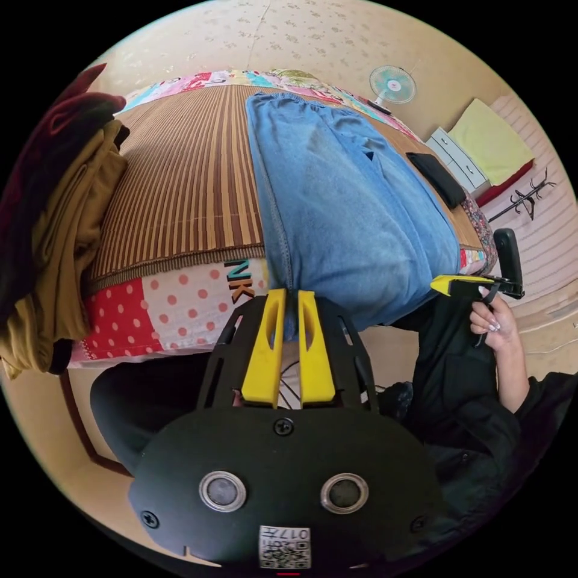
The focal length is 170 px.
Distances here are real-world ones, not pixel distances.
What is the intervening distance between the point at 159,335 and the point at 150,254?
8.4 cm

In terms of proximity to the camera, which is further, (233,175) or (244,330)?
(233,175)

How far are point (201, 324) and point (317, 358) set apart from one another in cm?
13.2

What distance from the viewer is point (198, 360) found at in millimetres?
212

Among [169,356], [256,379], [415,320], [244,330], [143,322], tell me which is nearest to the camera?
[256,379]

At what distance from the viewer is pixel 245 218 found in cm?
17.2

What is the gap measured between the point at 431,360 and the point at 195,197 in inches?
22.54

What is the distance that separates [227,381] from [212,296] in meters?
0.111

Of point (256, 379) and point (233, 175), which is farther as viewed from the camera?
point (233, 175)

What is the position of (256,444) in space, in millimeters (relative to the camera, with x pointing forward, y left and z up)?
(40, 11, -46)

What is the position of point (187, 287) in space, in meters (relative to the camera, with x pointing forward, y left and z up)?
(0.146, 0.100, 0.008)

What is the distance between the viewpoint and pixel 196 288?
0.150 meters

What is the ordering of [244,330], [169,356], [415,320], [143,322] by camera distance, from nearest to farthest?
[244,330]
[143,322]
[169,356]
[415,320]

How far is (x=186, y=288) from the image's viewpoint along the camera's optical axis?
14.6 centimetres

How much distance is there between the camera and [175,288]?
14.2cm

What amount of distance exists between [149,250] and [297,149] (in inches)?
9.50

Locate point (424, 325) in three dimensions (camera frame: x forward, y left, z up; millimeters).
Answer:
(414, -406, -89)

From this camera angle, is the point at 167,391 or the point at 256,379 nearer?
the point at 256,379

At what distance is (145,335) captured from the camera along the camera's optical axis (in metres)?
0.136

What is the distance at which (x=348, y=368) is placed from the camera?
0.234 ft

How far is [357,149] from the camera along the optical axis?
241 mm

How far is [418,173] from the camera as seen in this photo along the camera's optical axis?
0.400 m

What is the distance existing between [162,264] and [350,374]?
0.180 m
